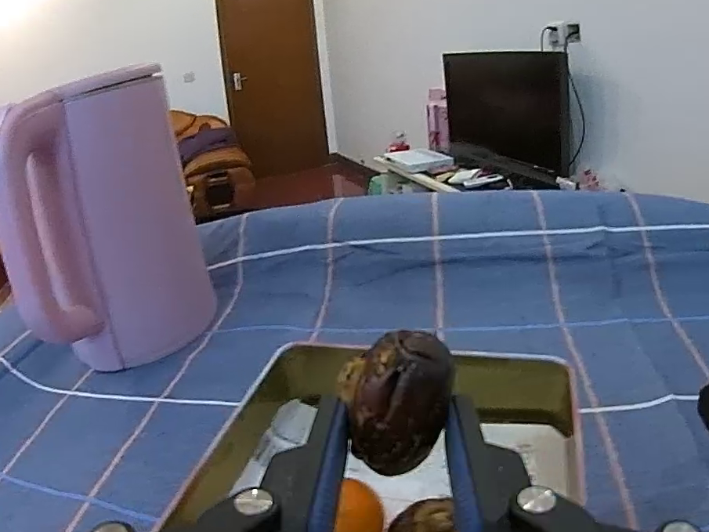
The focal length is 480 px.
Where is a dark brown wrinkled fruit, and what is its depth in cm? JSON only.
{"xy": [398, 388], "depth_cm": 10.8}
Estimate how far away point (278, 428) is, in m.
0.244
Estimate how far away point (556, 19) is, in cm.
150.2
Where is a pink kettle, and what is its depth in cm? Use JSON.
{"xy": [97, 239], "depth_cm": 28.0}
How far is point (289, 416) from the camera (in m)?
0.254
